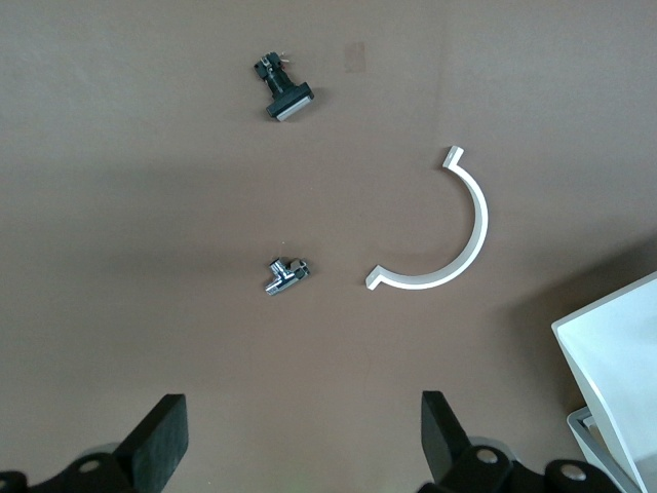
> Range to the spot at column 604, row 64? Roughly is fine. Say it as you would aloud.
forty-three centimetres
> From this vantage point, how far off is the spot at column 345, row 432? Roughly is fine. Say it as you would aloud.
fifty-eight centimetres
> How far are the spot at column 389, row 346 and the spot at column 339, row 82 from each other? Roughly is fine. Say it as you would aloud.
thirty-four centimetres
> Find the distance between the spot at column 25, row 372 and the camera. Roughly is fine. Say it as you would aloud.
fifty-four centimetres
